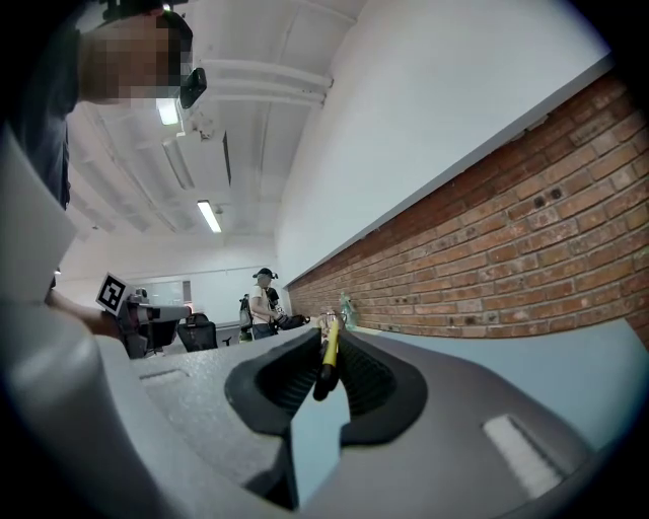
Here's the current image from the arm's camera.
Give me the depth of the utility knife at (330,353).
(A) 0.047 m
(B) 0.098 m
(B) 0.098 m
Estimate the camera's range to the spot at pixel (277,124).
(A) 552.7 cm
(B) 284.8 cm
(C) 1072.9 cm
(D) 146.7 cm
(D) 146.7 cm
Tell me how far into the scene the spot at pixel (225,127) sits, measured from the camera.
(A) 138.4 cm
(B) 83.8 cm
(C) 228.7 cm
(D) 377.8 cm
(A) 138.4 cm
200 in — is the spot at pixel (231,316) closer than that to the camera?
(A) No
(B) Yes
(B) Yes
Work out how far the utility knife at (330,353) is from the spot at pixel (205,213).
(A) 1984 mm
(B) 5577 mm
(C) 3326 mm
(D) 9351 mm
(C) 3326 mm
